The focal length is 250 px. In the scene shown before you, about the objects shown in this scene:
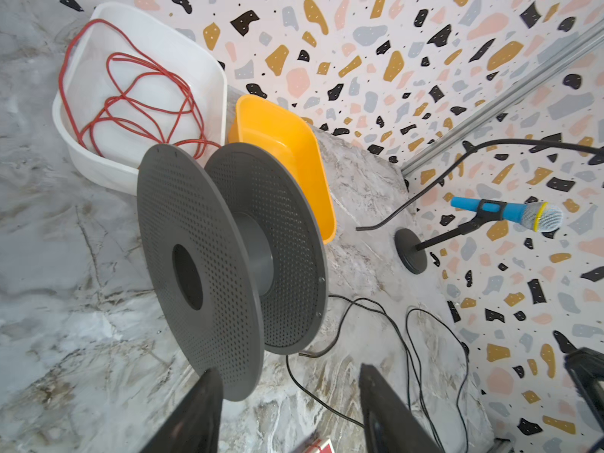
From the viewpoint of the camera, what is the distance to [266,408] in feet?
0.983

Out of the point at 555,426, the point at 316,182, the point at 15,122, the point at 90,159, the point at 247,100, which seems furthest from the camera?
the point at 555,426

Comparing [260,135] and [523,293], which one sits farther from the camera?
[523,293]

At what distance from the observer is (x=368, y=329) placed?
460 millimetres

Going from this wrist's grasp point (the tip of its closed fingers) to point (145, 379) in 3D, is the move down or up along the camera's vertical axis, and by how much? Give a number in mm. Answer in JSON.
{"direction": "down", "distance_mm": 87}

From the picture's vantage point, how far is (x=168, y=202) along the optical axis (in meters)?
0.192

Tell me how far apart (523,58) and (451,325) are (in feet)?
1.971

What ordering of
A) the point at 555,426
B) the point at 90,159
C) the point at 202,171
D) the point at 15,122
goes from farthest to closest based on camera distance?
the point at 555,426, the point at 15,122, the point at 90,159, the point at 202,171

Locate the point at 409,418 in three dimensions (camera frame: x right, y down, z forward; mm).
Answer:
(29, 49, 69)

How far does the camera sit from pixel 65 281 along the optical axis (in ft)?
0.771

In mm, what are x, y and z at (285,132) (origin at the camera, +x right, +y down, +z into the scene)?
(-33, -167, 495)

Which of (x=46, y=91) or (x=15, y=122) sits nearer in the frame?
(x=15, y=122)

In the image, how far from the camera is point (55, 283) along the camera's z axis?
0.753 feet

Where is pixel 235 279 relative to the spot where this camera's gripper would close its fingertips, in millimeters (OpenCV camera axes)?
(-36, -25, 60)

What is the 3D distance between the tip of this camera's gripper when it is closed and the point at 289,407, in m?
0.277

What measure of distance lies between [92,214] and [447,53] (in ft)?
2.268

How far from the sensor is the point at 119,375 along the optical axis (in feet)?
0.756

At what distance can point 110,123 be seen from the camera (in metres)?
0.322

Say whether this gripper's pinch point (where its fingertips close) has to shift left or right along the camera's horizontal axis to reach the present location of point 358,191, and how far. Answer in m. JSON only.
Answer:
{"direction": "right", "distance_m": 0.141}

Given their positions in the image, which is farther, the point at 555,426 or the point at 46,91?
the point at 555,426

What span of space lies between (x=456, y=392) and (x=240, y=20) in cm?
79.5

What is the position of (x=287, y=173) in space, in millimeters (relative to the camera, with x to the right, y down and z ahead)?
(-11, -36, 192)

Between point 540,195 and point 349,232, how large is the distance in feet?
1.598

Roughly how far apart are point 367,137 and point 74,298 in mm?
708

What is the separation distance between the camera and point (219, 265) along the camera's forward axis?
0.160 meters

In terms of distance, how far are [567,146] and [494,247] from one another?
0.815 feet

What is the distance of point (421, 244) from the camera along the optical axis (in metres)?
0.643
